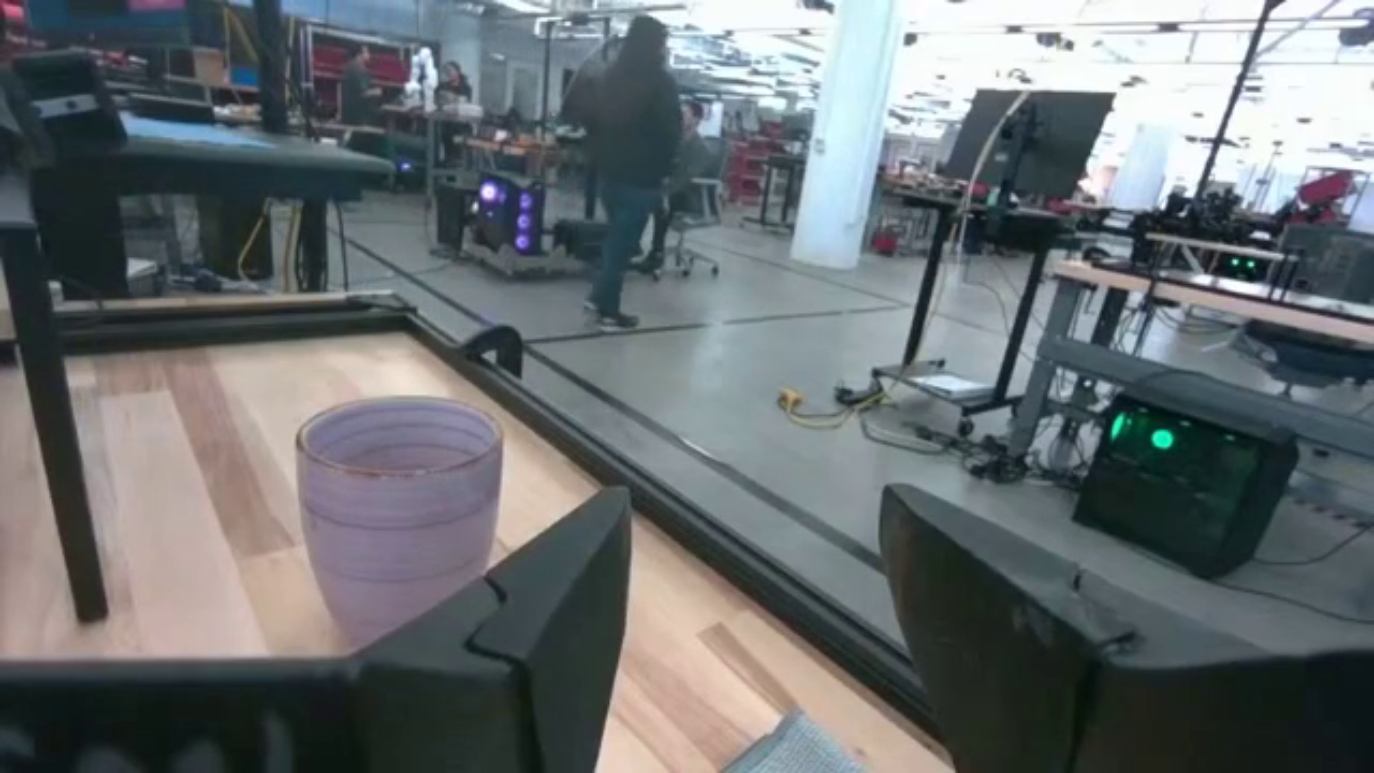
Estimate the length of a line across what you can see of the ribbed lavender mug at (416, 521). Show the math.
Real size ~ 7.7 cm
Endpoints: (303, 521), (494, 521)
Size in pixels = 494 - 303 = 191 px
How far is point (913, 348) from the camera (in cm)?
355.2
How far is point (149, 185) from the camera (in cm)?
88.6
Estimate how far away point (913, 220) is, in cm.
619.8
